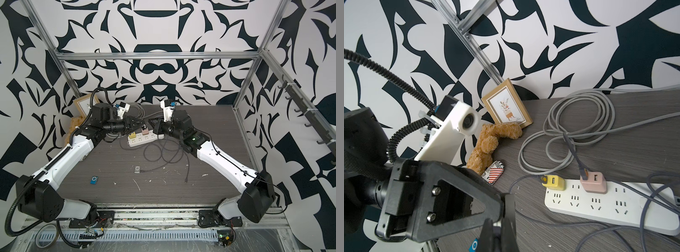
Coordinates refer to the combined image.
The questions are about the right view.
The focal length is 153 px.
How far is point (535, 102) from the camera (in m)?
0.69
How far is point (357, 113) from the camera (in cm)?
17.2
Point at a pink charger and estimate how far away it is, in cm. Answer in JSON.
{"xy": [592, 183], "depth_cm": 30.4}
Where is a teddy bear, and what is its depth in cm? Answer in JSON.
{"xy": [489, 144], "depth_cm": 59.2}
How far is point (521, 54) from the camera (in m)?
0.57
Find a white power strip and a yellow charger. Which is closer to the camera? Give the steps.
White power strip: at (607, 208), depth ≈ 30.4 cm
Yellow charger: at (553, 182), depth ≈ 35.3 cm
Depths: 30.4 < 35.3
Closer to the camera: white power strip
